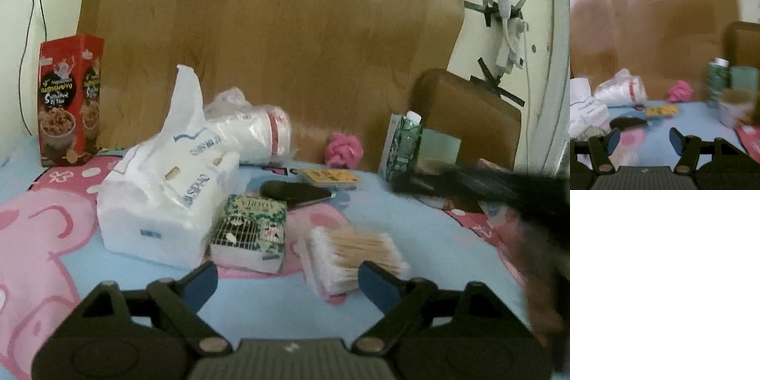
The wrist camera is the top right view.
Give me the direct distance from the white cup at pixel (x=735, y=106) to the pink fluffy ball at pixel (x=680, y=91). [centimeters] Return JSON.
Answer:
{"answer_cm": 17.1}
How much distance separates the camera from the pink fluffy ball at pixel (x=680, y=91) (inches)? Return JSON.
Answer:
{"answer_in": 14.3}
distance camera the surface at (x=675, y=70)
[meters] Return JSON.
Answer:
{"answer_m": 0.413}
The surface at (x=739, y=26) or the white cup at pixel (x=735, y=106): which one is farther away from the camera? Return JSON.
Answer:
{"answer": "surface at (x=739, y=26)"}
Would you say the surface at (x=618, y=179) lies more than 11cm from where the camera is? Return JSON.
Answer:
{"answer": false}
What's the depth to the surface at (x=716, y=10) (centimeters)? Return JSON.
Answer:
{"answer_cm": 29.6}
